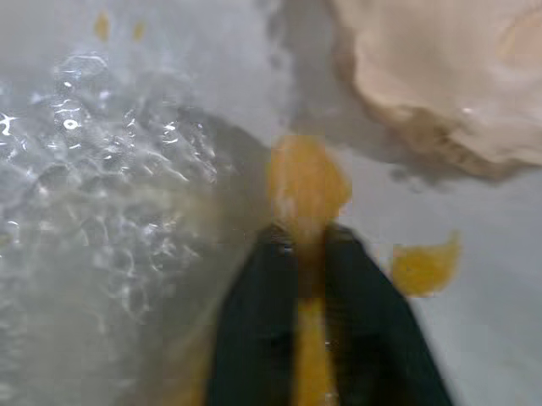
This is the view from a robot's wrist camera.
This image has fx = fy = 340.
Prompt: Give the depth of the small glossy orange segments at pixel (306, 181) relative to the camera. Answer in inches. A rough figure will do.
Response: About 4 inches.

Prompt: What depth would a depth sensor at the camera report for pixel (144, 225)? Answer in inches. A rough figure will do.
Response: Roughly 4 inches.

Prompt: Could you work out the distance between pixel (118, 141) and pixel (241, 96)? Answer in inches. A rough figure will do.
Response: The distance is about 2 inches.

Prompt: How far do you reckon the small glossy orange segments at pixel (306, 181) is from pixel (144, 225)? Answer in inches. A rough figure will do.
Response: Roughly 2 inches.

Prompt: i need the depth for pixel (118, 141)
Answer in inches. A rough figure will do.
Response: Around 4 inches.

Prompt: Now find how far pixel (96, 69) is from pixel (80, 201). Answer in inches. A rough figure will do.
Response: I get 2 inches.

